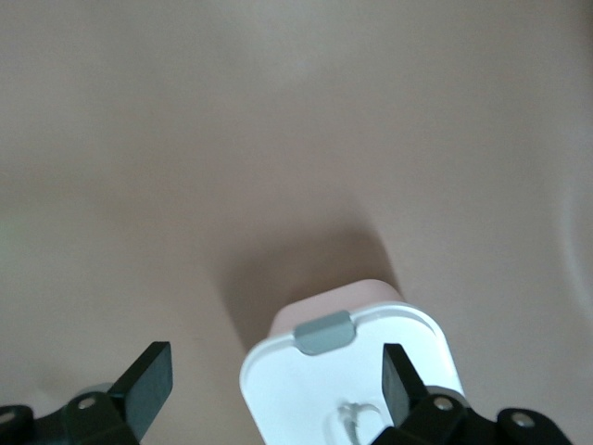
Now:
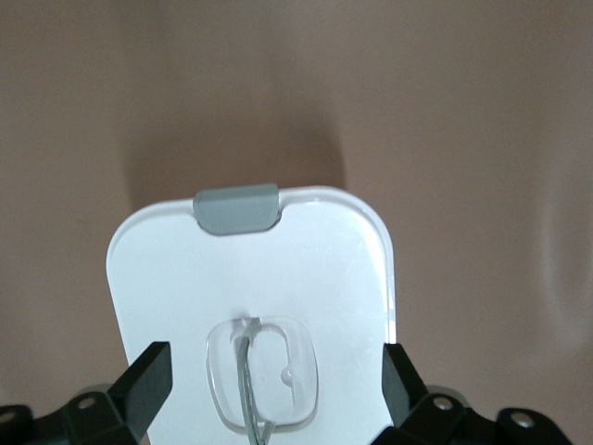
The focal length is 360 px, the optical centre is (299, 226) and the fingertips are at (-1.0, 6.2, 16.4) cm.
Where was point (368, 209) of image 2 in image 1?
[418, 312]
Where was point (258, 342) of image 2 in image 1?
[360, 420]
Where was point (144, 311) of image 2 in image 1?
[275, 418]
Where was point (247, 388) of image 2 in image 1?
out of view
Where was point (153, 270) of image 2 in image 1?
[275, 388]
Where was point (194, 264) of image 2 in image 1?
[303, 377]
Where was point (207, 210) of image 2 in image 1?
[305, 342]
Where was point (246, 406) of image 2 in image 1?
out of view
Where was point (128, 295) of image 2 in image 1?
[262, 409]
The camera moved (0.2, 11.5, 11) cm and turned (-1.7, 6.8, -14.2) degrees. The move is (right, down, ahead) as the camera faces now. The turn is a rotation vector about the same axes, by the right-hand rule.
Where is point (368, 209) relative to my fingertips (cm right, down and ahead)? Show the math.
In image 1: (418, 312)
Lens distortion: small
Corrected for the turn = (418, 312) rotated by (1.7, -6.8, 14.2) degrees = (350, 319)
Disparity in y = 319 - 209 = 110 px
Pixels from centre = 319 - 226 = 93 px
Depth = (focal length * move down - pixels from centre * move ahead) / disparity = (360 * 11.5 - 93 * 11) / 110 = (4140 - 1023) / 110 = 3117 / 110 = 28.3 cm
Right of the camera = (x - centre x) * depth / focal length = (368 - 299) * 28.3 / 360 = 5.4 cm
Down from the camera = (y - centre y) * depth / focal length = (209 - 226) * 28.3 / 360 = -1.3 cm
From the fingertips = (right, down, depth) - fingertips = (5.4, -1.3, 28.3) - (-1.0, 6.2, 16.4) = (6.4, -7.5, 11.9) cm
Between the fingers? no
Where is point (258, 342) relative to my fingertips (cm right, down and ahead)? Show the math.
In image 1: (360, 420)
Lens distortion: small
Corrected for the turn = (360, 420) rotated by (1.7, -6.8, 14.2) degrees = (270, 409)
Disparity in y = 409 - 342 = 67 px
Pixels from centre = 409 - 226 = 183 px
Depth = (focal length * move down - pixels from centre * move ahead) / disparity = (360 * 11.5 - 183 * 11) / 67 = (4140 - 2013) / 67 = 2127 / 67 = 31.7 cm
Right of the camera = (x - centre x) * depth / focal length = (258 - 299) * 31.7 / 360 = -3.6 cm
Down from the camera = (y - centre y) * depth / focal length = (342 - 226) * 31.7 / 360 = 10.2 cm
From the fingertips = (right, down, depth) - fingertips = (-3.6, 10.2, 31.7) - (-1.0, 6.2, 16.4) = (-2.6, 4.0, 15.3) cm
Between the fingers? no
